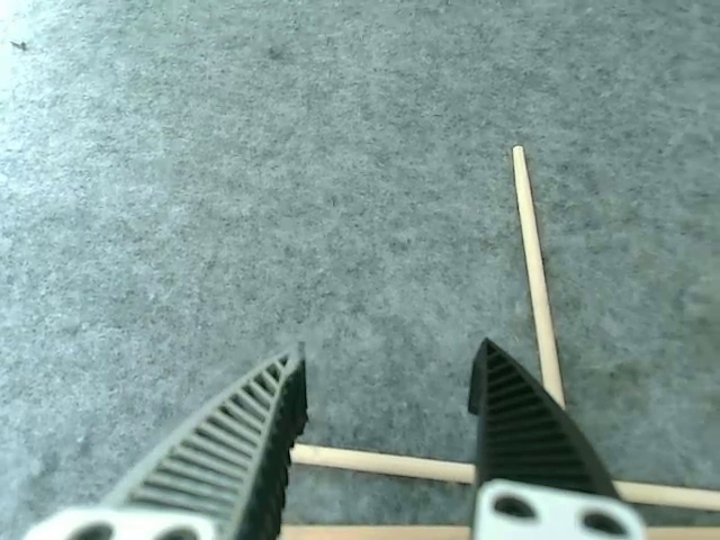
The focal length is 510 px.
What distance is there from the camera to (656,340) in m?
0.191

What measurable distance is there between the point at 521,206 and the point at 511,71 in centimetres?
7.1

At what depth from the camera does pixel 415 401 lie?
0.183 metres

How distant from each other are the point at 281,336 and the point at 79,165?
0.116 metres

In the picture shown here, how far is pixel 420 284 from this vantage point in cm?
19.8

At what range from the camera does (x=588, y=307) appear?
195 millimetres

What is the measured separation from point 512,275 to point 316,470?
0.103m

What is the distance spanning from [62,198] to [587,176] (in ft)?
0.719

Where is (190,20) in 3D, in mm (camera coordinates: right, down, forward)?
(-78, -120, 249)

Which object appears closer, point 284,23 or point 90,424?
point 90,424

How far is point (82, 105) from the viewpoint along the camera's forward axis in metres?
0.230

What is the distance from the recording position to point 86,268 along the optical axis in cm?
20.0

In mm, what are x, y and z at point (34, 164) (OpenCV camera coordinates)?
(-134, -44, 218)

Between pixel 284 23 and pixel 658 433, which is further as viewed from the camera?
pixel 284 23

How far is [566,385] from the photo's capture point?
0.608 ft

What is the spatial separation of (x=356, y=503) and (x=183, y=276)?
0.105 metres

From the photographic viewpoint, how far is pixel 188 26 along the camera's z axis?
0.247 metres

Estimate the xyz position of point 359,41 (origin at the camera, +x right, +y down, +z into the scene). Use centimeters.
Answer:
(0.4, -10.8, 24.4)

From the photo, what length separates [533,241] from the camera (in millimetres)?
202

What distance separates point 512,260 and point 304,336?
0.087 meters
